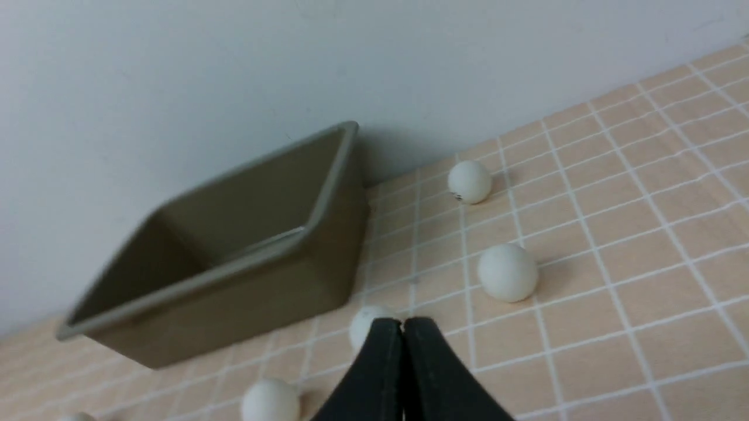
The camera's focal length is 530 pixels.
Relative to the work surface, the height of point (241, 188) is 2.9 inches.
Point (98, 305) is 3.2 inches above the work surface.
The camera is 9.9 inches above the work surface.
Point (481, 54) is 3.5 inches above the work surface.
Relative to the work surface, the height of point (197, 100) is 7.1 inches.
